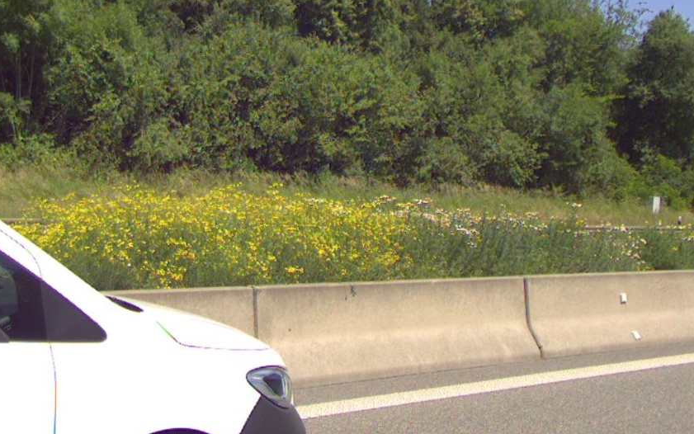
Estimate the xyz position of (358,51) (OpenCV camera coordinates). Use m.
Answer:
(0.51, -9.42, 49.12)

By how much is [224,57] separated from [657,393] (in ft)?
108

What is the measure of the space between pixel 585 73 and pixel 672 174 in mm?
9927

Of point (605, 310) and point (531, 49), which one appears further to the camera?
point (531, 49)

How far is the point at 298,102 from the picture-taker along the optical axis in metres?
39.6

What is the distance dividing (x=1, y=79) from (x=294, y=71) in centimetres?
1376

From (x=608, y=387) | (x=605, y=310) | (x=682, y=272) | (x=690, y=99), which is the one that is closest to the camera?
(x=608, y=387)

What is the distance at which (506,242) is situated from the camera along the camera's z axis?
31.8 ft

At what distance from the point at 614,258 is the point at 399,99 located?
113ft

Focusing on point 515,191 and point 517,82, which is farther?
point 517,82

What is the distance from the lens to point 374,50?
145ft

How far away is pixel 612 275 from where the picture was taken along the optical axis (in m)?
10.3

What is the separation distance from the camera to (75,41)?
3362cm

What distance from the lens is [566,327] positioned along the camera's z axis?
9.45 meters

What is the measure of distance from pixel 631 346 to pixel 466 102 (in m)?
44.5

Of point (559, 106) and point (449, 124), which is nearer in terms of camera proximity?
point (449, 124)

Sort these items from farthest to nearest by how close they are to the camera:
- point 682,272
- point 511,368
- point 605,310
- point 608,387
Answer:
point 682,272 → point 605,310 → point 511,368 → point 608,387

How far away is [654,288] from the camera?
1081cm

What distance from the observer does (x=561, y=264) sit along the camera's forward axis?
10.8 m

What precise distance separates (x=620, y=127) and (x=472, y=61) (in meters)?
21.4

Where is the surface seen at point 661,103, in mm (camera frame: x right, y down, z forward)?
(24352, -8756, 70897)

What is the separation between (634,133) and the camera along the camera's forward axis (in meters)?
68.9

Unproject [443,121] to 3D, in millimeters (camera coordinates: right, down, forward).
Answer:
(5459, -5492, 50420)
